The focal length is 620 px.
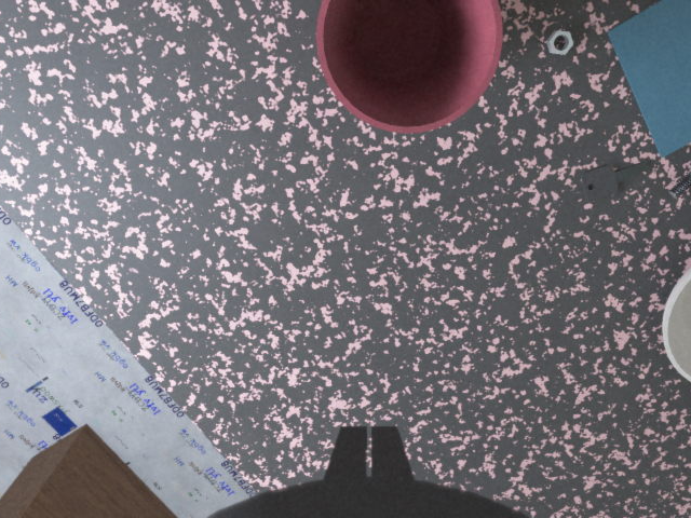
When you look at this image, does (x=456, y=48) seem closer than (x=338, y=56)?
No

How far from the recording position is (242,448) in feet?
1.56

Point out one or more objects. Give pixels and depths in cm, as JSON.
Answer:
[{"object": "nut", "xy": [567, 43], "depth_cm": 36.6}, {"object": "cup", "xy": [408, 58], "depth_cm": 37.2}]

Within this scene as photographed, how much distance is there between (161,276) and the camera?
429mm

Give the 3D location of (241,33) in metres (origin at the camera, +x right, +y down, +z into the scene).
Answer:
(-0.062, -0.134, 0.374)

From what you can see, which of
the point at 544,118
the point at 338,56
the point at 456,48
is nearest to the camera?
the point at 338,56

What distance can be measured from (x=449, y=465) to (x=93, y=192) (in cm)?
32.5

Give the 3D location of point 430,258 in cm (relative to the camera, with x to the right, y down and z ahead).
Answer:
(5.8, 0.0, 42.0)

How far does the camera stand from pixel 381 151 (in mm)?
396

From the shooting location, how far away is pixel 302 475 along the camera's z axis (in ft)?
1.59

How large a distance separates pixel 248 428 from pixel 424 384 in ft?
0.45

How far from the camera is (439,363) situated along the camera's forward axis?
0.45m

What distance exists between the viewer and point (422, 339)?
44.1cm

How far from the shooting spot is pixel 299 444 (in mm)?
474

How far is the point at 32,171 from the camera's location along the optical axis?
0.41 m

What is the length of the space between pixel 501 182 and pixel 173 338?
25.1cm

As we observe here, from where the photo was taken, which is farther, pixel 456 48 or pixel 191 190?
pixel 191 190

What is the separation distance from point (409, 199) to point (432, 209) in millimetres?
17
